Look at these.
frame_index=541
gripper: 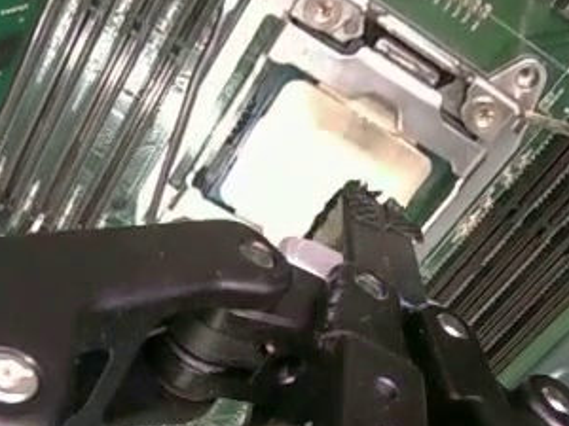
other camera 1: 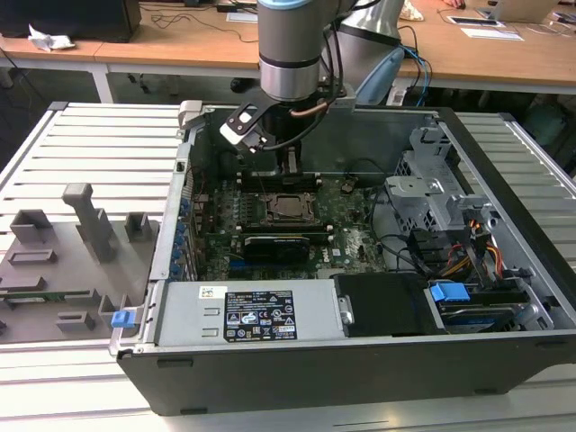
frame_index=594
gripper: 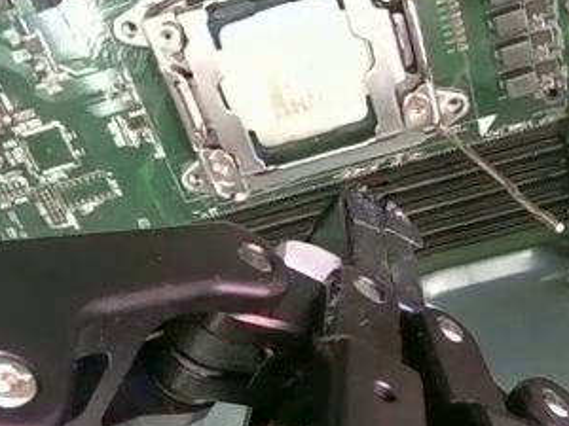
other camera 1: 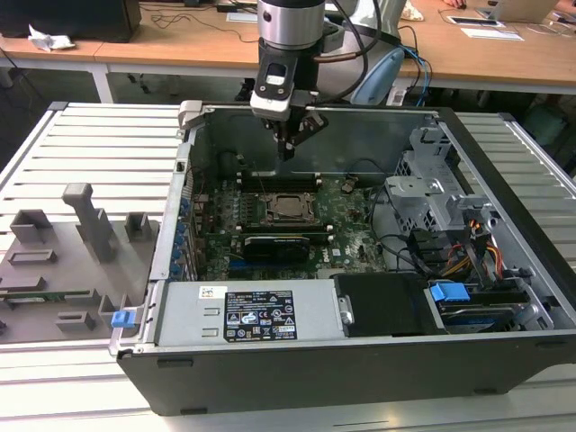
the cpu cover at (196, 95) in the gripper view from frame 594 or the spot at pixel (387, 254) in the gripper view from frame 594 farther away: the cpu cover at (196, 95) in the gripper view from frame 594
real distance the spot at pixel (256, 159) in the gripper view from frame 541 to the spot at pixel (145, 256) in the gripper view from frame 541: 3.7 inches
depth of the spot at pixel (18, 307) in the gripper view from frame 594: 3.1 inches
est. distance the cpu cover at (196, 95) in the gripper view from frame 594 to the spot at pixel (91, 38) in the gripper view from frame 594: 1.5 inches
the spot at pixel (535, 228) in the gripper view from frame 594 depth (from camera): 10.8 inches
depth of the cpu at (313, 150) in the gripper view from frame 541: 7.4 inches
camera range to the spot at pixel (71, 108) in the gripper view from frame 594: 10.3 inches
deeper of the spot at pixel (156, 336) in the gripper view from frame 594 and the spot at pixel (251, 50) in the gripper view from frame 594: the spot at pixel (251, 50) in the gripper view from frame 594
